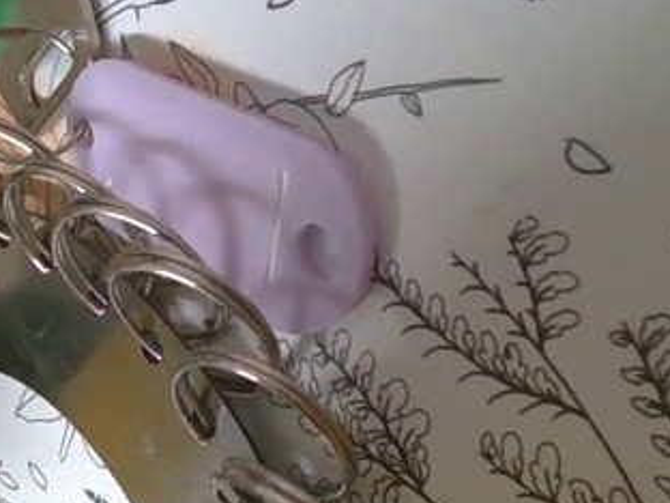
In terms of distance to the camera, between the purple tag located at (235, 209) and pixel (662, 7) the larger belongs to the purple tag located at (235, 209).
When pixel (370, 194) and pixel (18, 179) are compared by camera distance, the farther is pixel (18, 179).
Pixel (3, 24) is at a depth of 0.12 metres.
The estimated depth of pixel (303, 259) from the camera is 0.09 metres.
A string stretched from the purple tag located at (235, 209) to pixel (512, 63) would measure 0.04 metres.
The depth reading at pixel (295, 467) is 0.10 metres.
